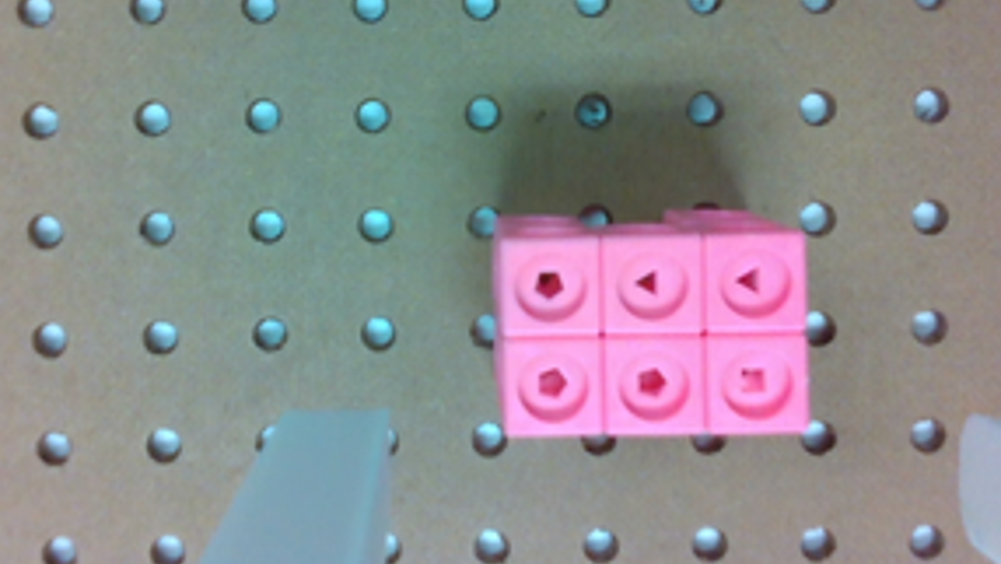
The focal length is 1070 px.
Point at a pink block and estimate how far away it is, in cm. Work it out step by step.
Position in the image: (754, 369)
Endpoints: (708, 383), (806, 383)
Apparent size = 806 - 708 = 98 px
Actual size ≈ 1.9 cm
Distance from the camera = focal length × actual size / apparent size = 1070 × 1.9 / 98 = 20.7 cm
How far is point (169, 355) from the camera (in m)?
0.250
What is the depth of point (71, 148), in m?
0.246
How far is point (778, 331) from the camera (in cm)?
20.6
